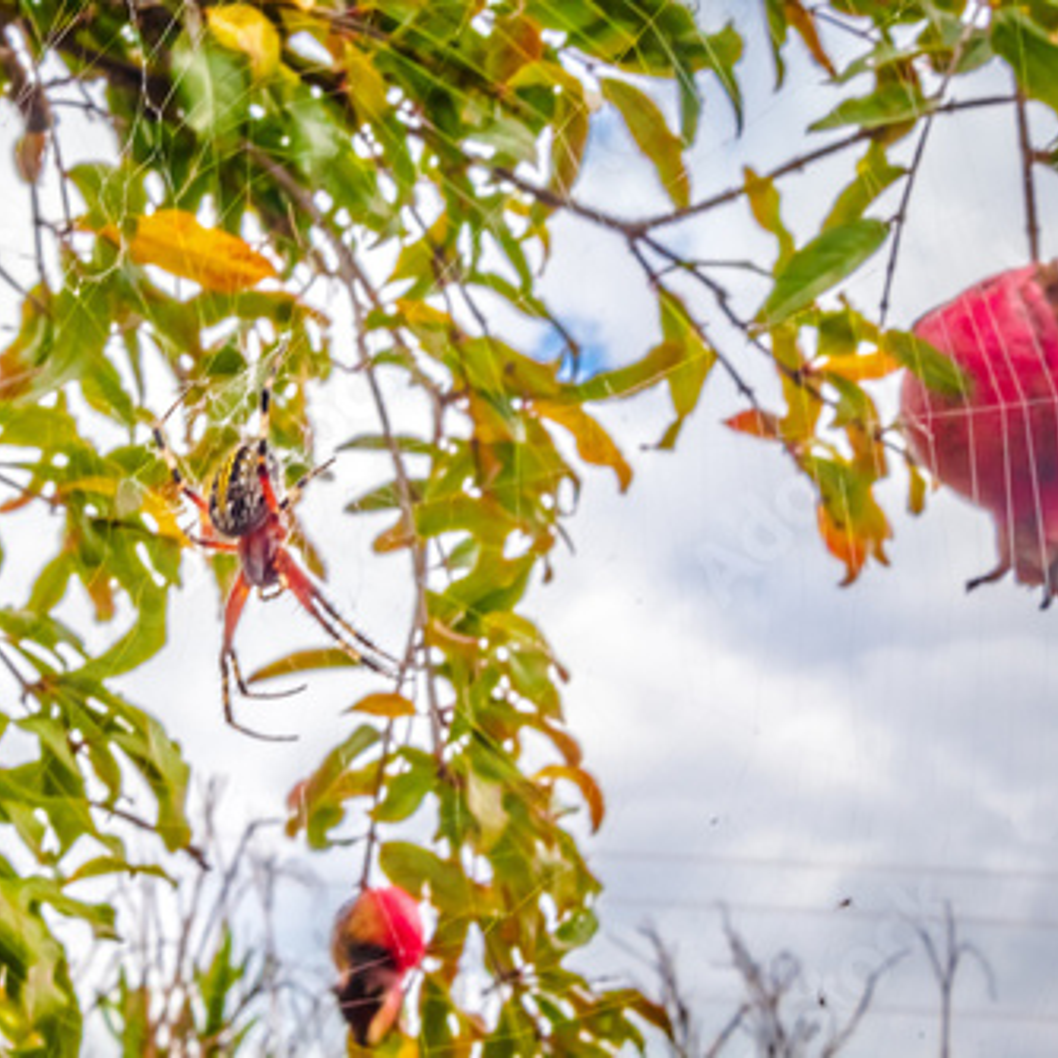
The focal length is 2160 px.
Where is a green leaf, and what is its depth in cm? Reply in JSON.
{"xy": [822, 267], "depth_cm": 62.0}
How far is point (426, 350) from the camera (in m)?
0.758
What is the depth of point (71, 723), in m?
0.868
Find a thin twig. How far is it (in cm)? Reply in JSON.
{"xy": [1027, 182], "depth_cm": 55.4}
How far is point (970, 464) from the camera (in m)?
0.542
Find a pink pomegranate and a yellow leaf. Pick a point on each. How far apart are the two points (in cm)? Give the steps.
Pink pomegranate: at (375, 958), depth ≈ 69.6 cm
Yellow leaf: at (194, 251), depth ≈ 73.2 cm
Offset across the image ≈ 24.0 cm
Depth offset = 73.2 − 69.6 = 3.6 cm
Distance = √(offset across the image² + depth offset²) = √(24.0² + 3.6²) = 24.3 cm
